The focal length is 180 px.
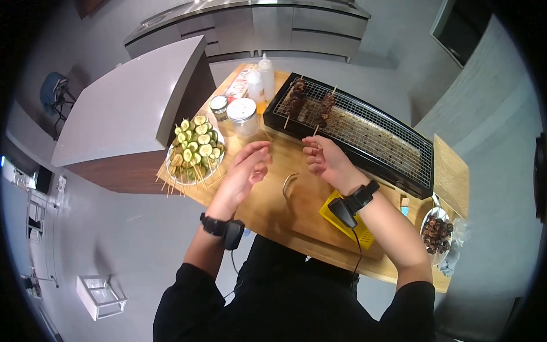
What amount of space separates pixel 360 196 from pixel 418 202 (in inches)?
14.70

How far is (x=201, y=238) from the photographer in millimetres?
345

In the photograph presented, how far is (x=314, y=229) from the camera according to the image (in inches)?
17.12

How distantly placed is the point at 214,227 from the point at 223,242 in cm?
3.9

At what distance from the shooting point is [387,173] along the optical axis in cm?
49.5

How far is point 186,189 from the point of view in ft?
1.512

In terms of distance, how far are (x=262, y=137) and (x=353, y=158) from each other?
28.7 centimetres

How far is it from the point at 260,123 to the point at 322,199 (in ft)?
1.019

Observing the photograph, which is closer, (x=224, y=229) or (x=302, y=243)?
(x=224, y=229)

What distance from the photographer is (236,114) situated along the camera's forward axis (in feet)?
1.558

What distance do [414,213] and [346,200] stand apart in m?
0.353

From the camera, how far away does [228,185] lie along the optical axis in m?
0.362

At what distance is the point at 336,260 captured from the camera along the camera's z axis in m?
0.412

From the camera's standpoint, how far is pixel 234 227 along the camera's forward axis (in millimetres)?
350

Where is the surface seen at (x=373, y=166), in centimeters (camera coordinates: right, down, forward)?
(31.1, -1.6, 49.4)

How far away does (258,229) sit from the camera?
0.455 m

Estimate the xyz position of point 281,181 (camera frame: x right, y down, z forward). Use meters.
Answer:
(0.022, 0.028, 0.503)

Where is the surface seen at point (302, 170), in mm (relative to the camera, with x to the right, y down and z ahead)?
(81, -2, 496)

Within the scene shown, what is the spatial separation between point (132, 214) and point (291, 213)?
1283mm
